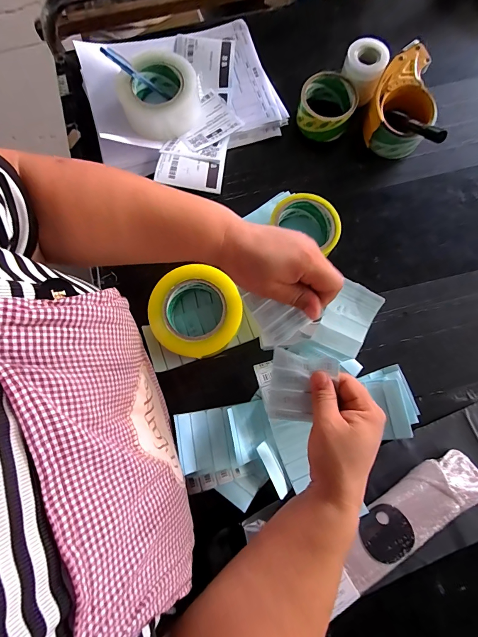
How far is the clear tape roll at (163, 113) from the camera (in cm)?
50.3
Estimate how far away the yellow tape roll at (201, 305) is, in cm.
44.3
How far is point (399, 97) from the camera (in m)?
0.472
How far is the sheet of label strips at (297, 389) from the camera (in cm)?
33.7
